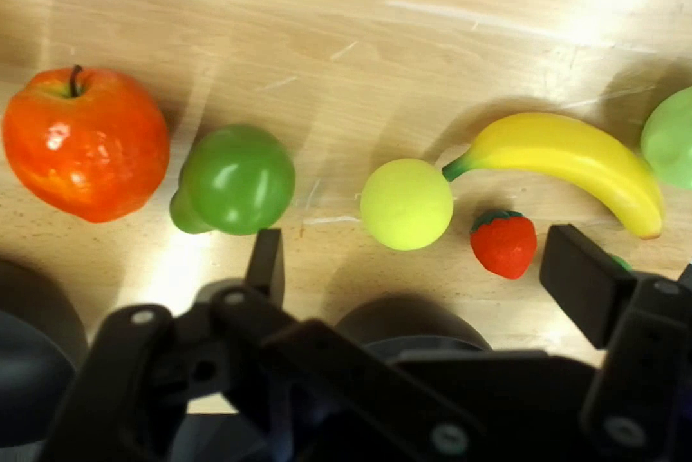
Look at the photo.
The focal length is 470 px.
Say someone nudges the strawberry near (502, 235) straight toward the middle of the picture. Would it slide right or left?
Left
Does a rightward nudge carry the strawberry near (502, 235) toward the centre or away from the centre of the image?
Away from the centre
